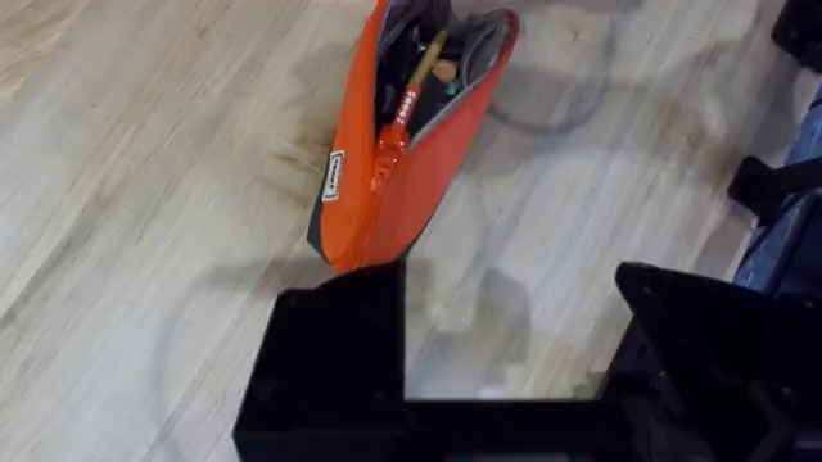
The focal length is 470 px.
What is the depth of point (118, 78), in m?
0.363
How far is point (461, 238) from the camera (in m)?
0.393
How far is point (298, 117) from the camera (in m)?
0.382
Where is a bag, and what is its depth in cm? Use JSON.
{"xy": [369, 220], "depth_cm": 30.0}
